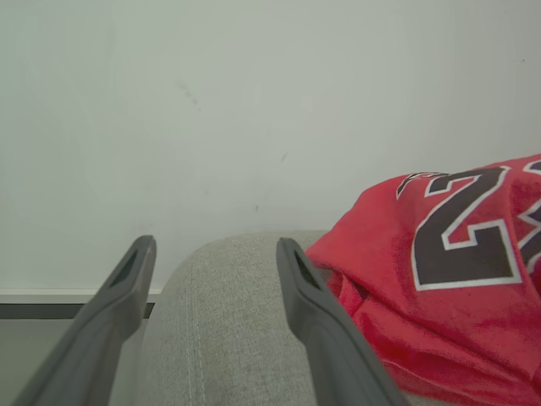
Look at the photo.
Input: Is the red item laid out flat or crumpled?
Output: Crumpled
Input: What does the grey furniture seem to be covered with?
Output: It seems to be covered in a woven fabric.
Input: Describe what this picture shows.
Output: Two dark gripper fingers point toward a rounded grey upholstered piece of furniture against a pale wall, with a red cloth bearing black and white lettering or numbers bunched up on the right.
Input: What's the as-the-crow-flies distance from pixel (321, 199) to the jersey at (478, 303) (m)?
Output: ~0.431 m
